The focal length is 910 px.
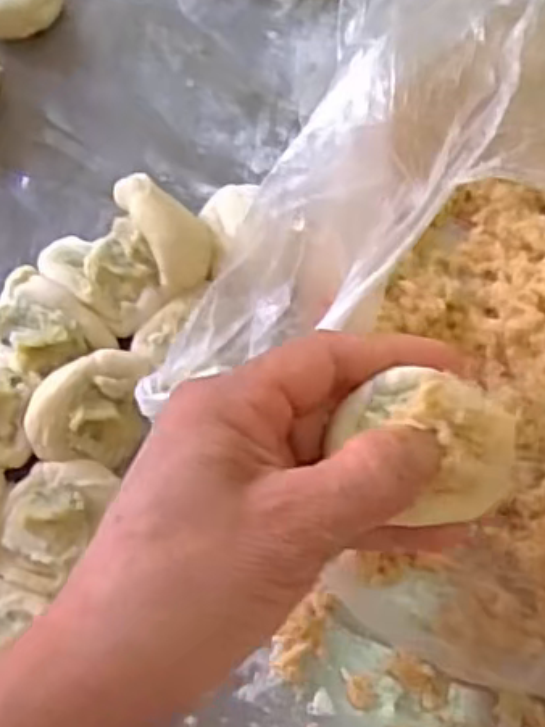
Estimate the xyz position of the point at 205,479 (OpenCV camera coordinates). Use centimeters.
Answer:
(-1.9, 3.3, 26.1)

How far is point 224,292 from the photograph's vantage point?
0.337 metres

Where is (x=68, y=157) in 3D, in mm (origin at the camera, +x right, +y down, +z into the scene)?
(-93, -94, 422)

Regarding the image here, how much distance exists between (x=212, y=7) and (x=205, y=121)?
6.0 centimetres

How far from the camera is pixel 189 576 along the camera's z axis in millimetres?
248

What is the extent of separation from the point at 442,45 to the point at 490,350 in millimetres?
133

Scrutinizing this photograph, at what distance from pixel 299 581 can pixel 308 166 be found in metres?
0.142

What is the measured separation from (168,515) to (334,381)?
0.076 metres

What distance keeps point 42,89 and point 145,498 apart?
251 millimetres

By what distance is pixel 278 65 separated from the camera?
438mm

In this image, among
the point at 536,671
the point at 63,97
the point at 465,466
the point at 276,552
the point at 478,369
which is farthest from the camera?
the point at 63,97

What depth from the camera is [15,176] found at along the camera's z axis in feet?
1.379

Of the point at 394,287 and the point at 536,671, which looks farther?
the point at 394,287

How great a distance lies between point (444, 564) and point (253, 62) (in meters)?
0.248

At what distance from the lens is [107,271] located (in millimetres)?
378

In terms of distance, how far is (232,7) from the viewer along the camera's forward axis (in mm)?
445

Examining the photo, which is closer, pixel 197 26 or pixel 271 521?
pixel 271 521

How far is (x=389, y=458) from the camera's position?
26.4 centimetres

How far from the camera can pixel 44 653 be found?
24.4cm

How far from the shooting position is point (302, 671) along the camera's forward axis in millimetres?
352

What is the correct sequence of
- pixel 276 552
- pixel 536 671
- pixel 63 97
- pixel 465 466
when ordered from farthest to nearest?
pixel 63 97, pixel 536 671, pixel 465 466, pixel 276 552

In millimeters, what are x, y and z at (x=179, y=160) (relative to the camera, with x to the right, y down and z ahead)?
(-42, -93, 424)
